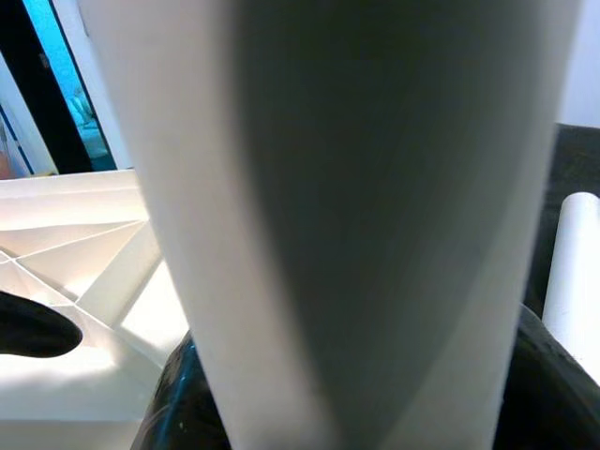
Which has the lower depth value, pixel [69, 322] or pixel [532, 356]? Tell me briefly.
pixel [532, 356]
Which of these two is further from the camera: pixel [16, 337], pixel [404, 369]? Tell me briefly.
That's pixel [16, 337].
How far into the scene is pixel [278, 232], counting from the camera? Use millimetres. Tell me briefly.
The camera is 45 mm from pixel [278, 232].
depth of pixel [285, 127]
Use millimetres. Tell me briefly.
That's 40 mm.
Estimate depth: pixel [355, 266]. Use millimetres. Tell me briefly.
About 47 mm from the camera.
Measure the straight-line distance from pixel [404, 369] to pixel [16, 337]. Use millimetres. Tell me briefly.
My estimate is 145 mm.
